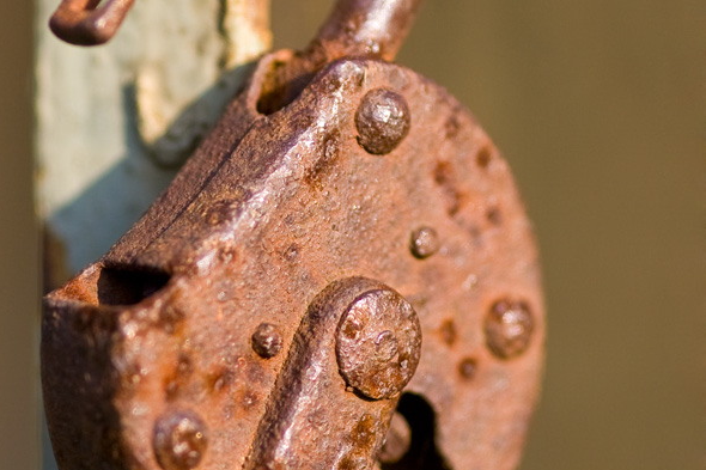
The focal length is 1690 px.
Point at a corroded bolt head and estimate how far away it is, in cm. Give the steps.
Location: (378, 343)
Endpoints: (373, 398), (383, 288)
Size in the image = √((383 − 373)² + (398 − 288)²) = 110 px
Physical size ≈ 1.1 cm
Depth = focal length × physical size / size in the image = 1690 × 1.1 / 110 = 16.9 cm
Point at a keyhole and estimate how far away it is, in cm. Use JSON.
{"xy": [425, 461], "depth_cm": 19.2}
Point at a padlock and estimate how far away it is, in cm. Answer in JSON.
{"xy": [308, 294], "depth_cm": 17.0}
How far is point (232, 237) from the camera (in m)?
0.164
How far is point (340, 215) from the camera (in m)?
0.173
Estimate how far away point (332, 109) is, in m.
0.173
